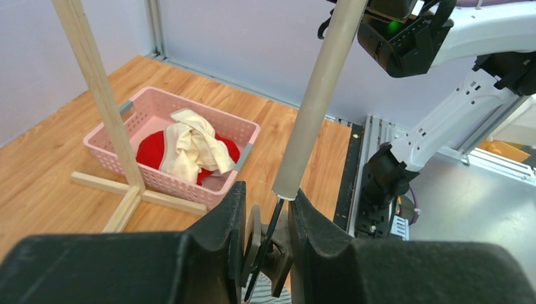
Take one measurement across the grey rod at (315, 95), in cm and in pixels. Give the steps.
Physical span ≈ 1.0 cm
Opposite edges: (305, 92), (330, 101)
Span in the image = sqrt((330 - 305)^2 + (101 - 92)^2) = 27 px
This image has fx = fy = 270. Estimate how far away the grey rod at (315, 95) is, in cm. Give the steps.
Depth = focal length * physical span / span in the image = 270 * 1.0 / 27 = 10.0 cm
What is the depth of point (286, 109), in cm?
80.5
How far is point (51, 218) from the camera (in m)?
0.484
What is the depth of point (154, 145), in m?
0.582
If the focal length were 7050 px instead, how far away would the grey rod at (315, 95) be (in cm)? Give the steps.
Depth = focal length * physical span / span in the image = 7050 * 1.0 / 27 = 261.1 cm
